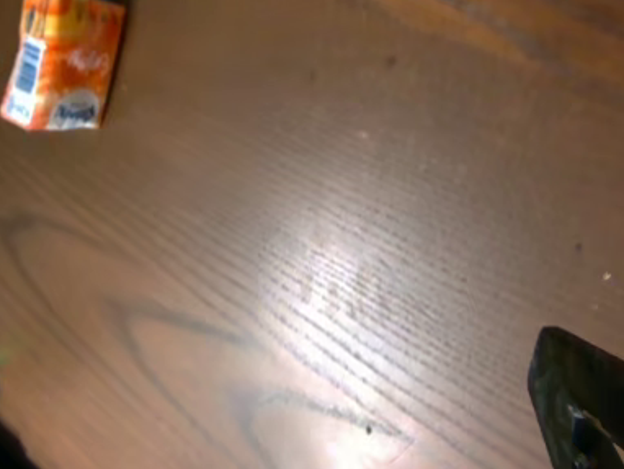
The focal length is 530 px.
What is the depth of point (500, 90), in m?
0.215
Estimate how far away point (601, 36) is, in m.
0.197
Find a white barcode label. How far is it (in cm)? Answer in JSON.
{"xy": [31, 56], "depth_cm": 26.6}
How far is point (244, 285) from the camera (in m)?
0.287
